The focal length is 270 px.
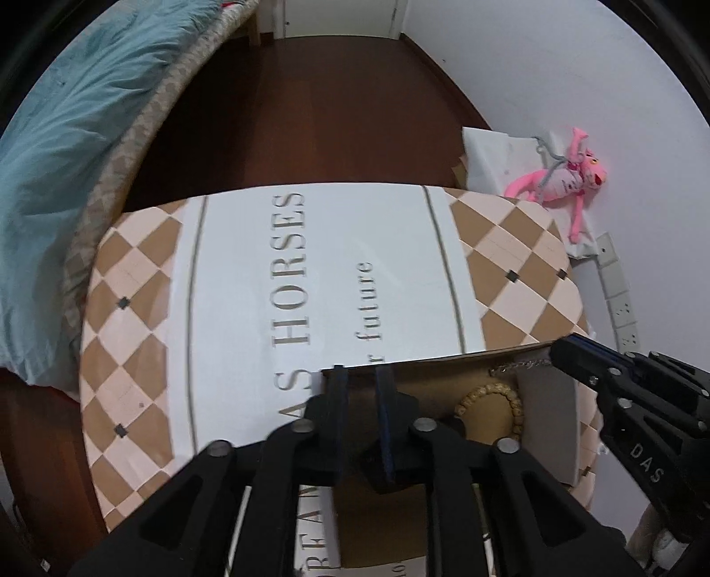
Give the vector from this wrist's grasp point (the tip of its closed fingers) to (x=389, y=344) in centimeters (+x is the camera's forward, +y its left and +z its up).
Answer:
(7.9, -2.6, 0.1)

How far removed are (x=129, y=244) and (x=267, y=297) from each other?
17.7 cm

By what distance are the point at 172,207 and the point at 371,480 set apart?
30.3 cm

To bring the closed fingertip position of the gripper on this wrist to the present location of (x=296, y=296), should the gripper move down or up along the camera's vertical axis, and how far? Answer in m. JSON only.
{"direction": "up", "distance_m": 0.039}

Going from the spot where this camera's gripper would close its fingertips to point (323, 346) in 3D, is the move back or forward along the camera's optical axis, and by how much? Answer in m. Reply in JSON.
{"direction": "forward", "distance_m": 0.073}

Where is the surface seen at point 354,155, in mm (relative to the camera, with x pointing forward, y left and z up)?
(861, 7, 516)

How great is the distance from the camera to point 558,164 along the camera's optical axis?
20.92 inches

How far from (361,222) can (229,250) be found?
121 millimetres

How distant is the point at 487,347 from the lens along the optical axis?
218 mm

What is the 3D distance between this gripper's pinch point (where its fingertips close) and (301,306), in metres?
0.096

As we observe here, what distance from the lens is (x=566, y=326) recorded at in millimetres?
235

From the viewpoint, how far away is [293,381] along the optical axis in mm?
193

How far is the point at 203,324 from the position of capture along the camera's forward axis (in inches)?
7.73

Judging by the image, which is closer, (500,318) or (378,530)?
(378,530)

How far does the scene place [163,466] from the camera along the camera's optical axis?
15.4 centimetres

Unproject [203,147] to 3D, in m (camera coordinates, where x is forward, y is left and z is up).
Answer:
(0.812, 0.597, 0.602)

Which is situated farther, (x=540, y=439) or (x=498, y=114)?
(x=498, y=114)

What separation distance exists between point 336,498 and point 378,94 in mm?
1419

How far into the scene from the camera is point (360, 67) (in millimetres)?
1105

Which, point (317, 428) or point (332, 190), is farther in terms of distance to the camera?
point (332, 190)

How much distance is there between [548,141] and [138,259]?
102.8 cm

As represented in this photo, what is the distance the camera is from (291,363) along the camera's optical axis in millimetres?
197

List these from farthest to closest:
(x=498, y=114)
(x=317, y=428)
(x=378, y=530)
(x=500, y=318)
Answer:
(x=498, y=114)
(x=500, y=318)
(x=378, y=530)
(x=317, y=428)

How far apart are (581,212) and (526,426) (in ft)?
2.338

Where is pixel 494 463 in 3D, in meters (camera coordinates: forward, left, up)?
(0.061, -0.039, -0.046)

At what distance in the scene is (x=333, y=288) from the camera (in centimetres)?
21.8

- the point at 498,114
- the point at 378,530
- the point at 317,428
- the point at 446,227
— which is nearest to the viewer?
the point at 317,428
